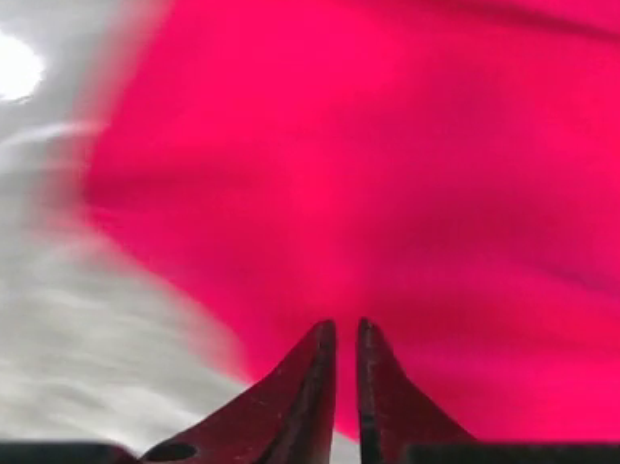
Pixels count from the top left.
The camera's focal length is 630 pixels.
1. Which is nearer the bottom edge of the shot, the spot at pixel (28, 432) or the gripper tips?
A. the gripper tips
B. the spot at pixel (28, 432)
B
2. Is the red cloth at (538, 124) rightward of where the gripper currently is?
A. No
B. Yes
B
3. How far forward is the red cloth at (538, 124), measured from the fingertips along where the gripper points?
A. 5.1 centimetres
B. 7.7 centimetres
A
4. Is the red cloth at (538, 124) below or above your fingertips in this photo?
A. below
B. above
B
